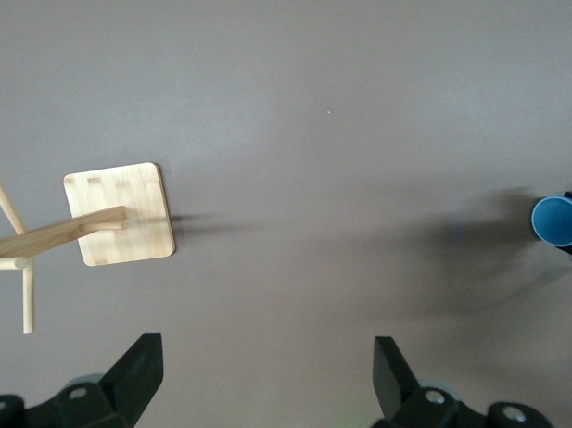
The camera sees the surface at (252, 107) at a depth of 578mm.
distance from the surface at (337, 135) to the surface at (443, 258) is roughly 276mm
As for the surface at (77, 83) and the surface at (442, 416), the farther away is the surface at (77, 83).
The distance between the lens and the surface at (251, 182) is 599mm.
